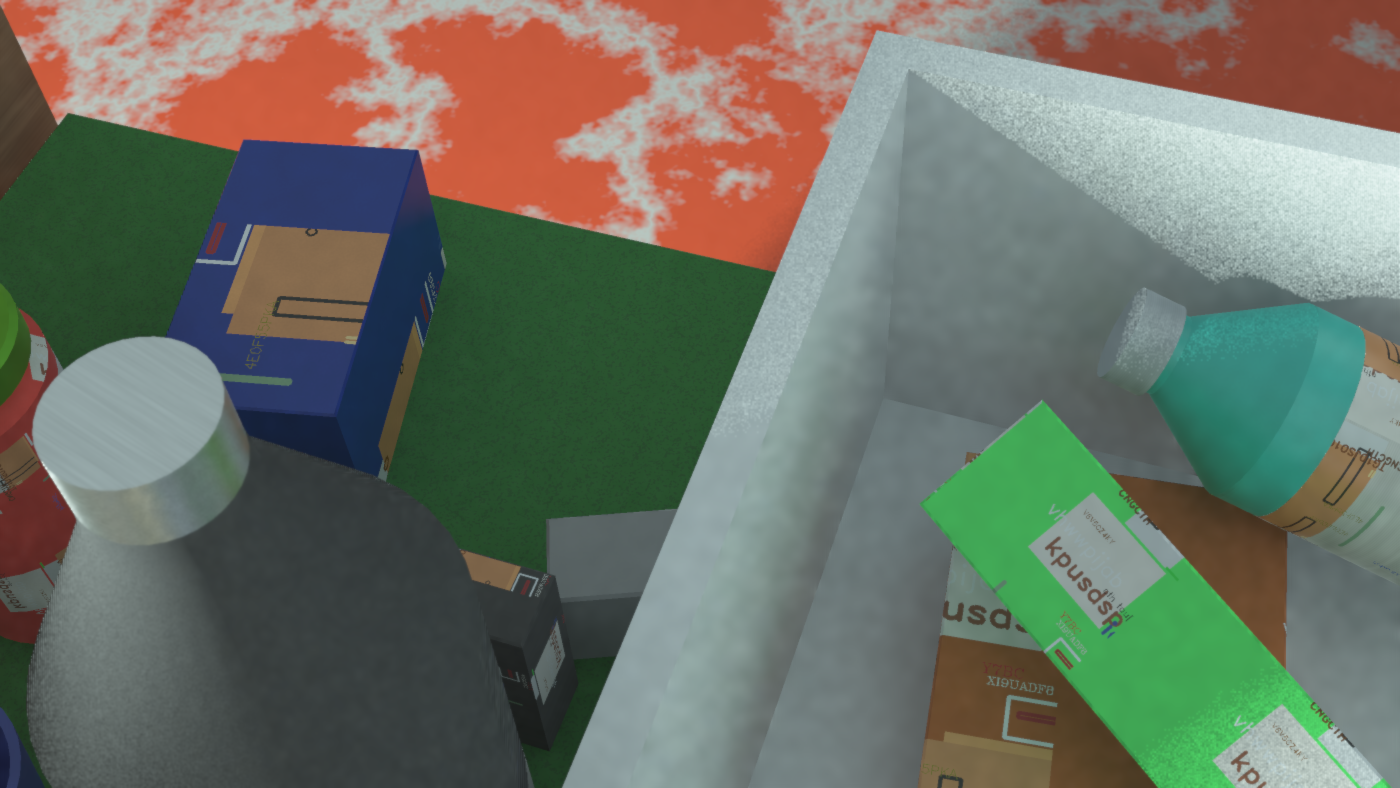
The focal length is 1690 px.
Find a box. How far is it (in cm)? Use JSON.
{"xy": [318, 295], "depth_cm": 60.1}
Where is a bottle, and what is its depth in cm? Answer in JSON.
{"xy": [1277, 415], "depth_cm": 48.0}
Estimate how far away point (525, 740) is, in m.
0.564
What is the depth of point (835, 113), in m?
1.689
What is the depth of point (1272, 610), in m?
0.511
